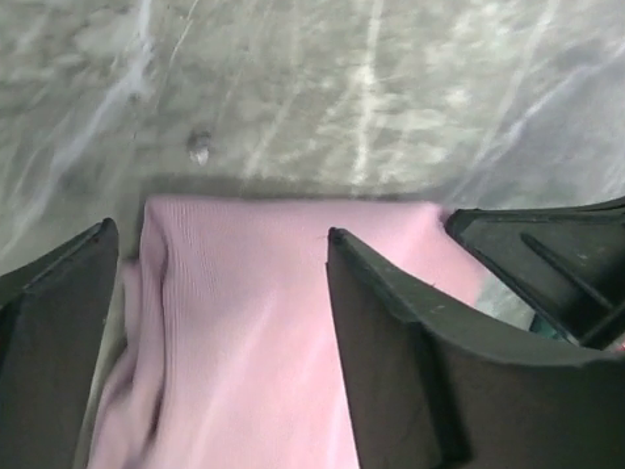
> In this image, is the pink fabric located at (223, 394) less than 20 centimeters from the tips of the fingers?
A: No
B: Yes
B
